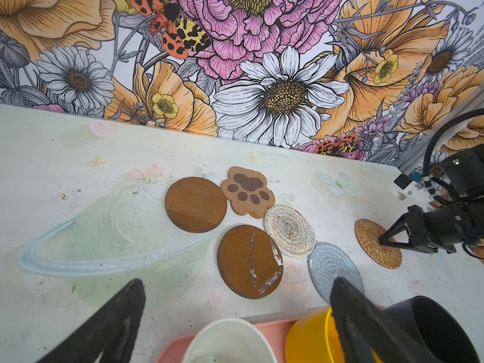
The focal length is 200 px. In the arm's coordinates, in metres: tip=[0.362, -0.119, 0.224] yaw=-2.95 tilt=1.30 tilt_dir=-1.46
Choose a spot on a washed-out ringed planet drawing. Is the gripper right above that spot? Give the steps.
Washed-out ringed planet drawing: pixel (106, 245)
Spot straight below the gripper: (198, 343)
Error right in the picture ≈ -0.127 m
Error up in the picture ≈ 0.113 m
Picture right, in the arm's axes = (cos(yaw), sin(yaw)) = (cos(-2.95), sin(-2.95)) = (-0.982, -0.190)
Picture up, in the arm's axes = (-sin(yaw), cos(yaw)) = (0.190, -0.982)
Move = error right × picture right + error up × picture up = -0.127 × (-0.982, -0.190) + 0.113 × (0.190, -0.982) = (0.146, -0.087) m
Goal = tip + move = (0.362, -0.119) + (0.146, -0.087) = (0.508, -0.206) m
Length of the move = √(0.146² + (-0.087)²) = 0.170 m
Lined up (within 0.02 m)? 0.170 ≥ 0.02, so no
